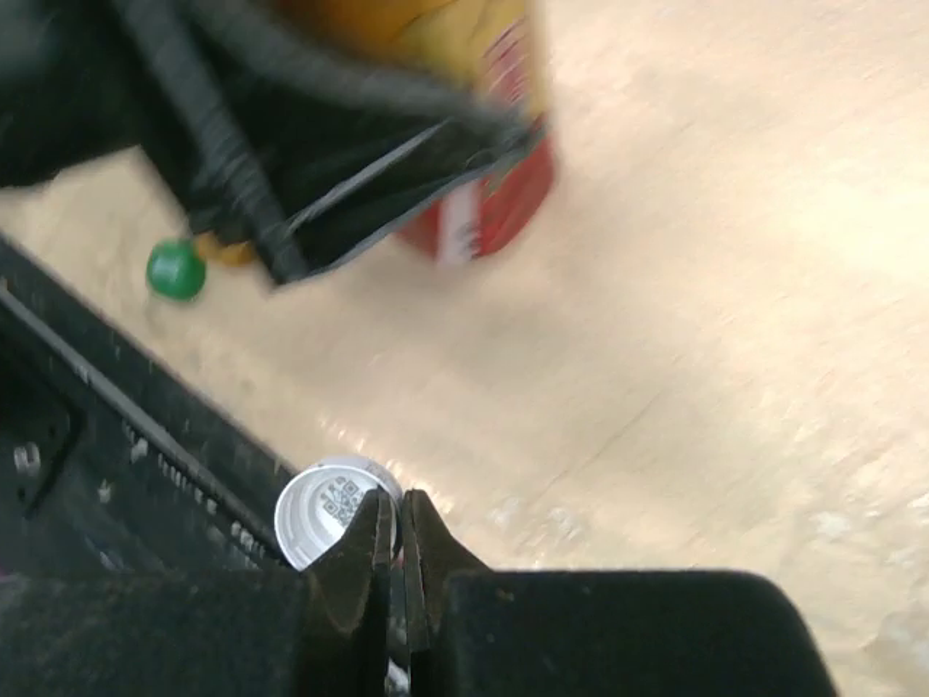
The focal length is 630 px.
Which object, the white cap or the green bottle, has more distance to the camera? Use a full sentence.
Of the white cap and the green bottle, the one farther from the camera is the green bottle.

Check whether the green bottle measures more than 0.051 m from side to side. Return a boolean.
false

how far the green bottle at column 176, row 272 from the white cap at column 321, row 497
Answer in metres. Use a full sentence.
distance from the green bottle at column 176, row 272 to the white cap at column 321, row 497 is roughly 0.199 m

